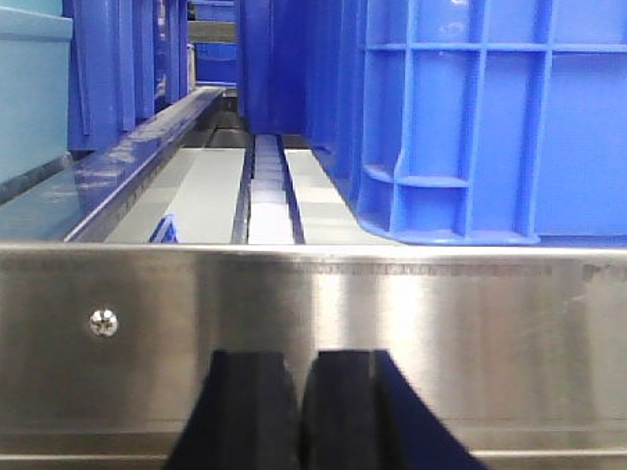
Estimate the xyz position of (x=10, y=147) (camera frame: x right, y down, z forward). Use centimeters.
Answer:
(-17.8, -5.1, 39.7)

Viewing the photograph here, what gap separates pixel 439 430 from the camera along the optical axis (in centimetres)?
8.8

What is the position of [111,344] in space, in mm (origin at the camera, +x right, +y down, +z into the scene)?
(-64, 35, 216)

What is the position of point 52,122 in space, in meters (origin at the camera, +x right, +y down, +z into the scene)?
(-0.182, -0.078, 0.470)

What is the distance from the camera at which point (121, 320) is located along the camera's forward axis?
0.215m

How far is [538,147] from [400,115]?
0.187 feet

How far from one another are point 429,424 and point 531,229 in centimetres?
21.3

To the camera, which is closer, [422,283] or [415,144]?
[422,283]

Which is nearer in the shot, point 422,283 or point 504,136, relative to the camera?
point 422,283

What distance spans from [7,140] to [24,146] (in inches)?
1.24

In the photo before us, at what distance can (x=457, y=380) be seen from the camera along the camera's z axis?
0.751 ft

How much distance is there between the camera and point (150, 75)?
2.111 feet

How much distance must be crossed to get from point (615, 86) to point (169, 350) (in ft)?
0.664

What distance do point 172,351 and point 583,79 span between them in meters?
0.192

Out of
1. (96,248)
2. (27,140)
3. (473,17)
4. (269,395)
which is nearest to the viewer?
(269,395)

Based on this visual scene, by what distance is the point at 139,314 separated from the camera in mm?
215

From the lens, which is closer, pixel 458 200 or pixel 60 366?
pixel 60 366

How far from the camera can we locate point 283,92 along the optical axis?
2.305 feet

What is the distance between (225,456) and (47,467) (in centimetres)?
16.6

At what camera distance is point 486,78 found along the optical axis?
274 mm

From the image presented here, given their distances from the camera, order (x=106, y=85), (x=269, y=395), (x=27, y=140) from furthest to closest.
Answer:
1. (x=106, y=85)
2. (x=27, y=140)
3. (x=269, y=395)

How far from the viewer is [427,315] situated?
0.227m

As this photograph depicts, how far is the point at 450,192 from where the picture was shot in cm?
28.5
